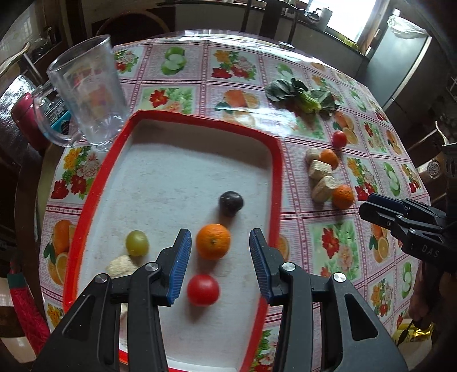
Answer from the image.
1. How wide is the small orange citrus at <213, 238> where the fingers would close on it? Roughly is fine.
~3 cm
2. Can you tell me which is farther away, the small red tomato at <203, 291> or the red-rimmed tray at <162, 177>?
The red-rimmed tray
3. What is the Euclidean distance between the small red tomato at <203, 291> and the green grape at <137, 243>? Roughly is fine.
~8 cm
